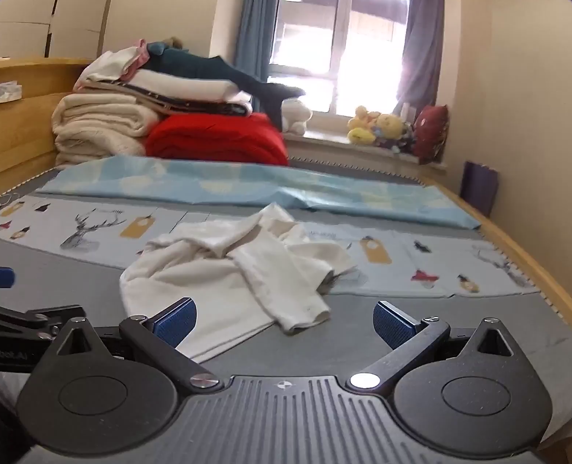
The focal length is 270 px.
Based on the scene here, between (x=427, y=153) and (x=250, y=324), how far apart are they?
4.969 feet

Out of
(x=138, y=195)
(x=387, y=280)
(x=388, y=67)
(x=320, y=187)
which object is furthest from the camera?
(x=388, y=67)

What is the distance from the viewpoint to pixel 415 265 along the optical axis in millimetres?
635

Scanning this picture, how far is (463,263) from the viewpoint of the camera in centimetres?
66.8

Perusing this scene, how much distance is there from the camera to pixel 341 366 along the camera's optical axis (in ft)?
1.165

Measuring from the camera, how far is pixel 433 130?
138.9cm

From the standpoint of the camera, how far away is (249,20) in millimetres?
1643

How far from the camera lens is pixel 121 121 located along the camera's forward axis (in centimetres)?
96.6

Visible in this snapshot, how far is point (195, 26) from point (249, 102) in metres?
0.719

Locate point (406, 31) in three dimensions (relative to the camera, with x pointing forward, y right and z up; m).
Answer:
(1.666, 1.008, 1.676)

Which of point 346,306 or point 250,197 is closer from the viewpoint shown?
point 346,306

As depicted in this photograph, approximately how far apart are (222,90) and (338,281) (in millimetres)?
894

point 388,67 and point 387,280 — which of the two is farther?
point 388,67

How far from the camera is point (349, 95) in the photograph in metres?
2.172

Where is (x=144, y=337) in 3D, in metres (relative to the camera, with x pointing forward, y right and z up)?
(0.075, -0.045, -0.034)

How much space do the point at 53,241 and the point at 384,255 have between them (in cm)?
87.0

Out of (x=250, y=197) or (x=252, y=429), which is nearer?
(x=252, y=429)

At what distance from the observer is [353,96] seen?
217.0 centimetres

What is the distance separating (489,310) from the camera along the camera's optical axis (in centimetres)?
48.1

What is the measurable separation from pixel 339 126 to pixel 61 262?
188.3cm

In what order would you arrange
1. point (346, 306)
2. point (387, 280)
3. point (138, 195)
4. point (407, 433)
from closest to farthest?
point (407, 433) → point (346, 306) → point (387, 280) → point (138, 195)

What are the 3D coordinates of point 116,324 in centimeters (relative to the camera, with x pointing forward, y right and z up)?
(36.1, -27.1, -14.7)

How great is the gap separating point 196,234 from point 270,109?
2.680 feet
